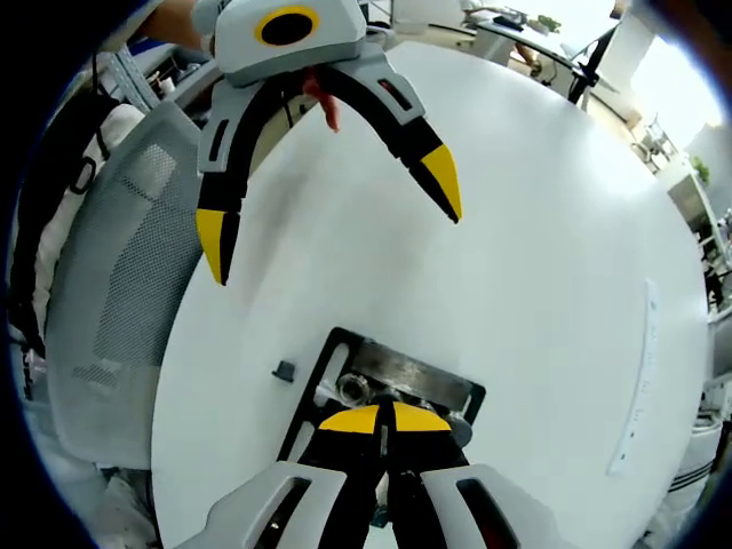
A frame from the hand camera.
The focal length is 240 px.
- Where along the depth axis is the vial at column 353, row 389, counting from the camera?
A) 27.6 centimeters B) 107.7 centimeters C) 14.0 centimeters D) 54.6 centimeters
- C
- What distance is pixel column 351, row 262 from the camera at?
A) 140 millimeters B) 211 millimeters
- B
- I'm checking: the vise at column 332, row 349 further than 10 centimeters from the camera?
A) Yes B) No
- A
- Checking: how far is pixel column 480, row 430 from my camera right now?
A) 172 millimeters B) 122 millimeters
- A
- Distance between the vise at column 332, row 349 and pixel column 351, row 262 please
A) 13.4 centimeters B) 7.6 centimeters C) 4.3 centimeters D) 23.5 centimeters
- B
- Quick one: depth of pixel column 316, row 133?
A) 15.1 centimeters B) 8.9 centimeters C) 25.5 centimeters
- C
